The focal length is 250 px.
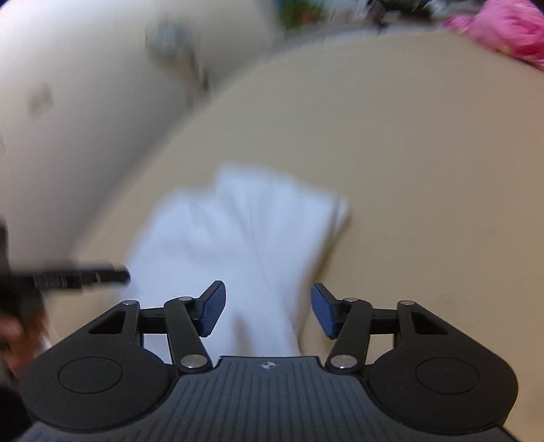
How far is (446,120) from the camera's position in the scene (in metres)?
0.304

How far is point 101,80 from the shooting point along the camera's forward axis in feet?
4.068

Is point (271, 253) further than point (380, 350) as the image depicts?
Yes

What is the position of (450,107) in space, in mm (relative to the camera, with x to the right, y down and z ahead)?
(302, -209, 322)

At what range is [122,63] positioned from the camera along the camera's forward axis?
4.393 ft

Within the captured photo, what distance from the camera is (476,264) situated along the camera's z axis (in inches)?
6.80

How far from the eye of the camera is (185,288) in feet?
0.752

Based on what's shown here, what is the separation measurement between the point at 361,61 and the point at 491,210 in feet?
2.023

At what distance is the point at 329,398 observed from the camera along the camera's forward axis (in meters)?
0.046

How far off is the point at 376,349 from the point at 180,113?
2231 millimetres

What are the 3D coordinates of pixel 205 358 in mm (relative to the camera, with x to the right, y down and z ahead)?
(-18, 34, 58)

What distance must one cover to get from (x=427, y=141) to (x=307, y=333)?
0.295 meters

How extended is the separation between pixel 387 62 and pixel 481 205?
55.1cm

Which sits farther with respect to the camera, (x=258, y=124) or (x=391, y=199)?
(x=258, y=124)

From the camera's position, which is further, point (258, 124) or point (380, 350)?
point (258, 124)

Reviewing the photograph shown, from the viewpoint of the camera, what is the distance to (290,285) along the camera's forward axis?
0.197 meters

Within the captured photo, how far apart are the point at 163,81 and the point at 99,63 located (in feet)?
1.976

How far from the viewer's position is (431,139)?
290 millimetres

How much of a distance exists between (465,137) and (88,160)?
1.848 meters

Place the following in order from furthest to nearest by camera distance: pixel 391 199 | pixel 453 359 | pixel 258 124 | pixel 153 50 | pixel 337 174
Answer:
pixel 153 50 > pixel 258 124 > pixel 337 174 > pixel 391 199 > pixel 453 359

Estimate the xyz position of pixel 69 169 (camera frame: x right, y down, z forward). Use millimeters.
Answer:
(-1302, -382, 1196)

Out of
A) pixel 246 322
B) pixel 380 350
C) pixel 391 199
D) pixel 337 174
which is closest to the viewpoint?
pixel 380 350

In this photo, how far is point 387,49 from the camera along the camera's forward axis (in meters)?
0.616
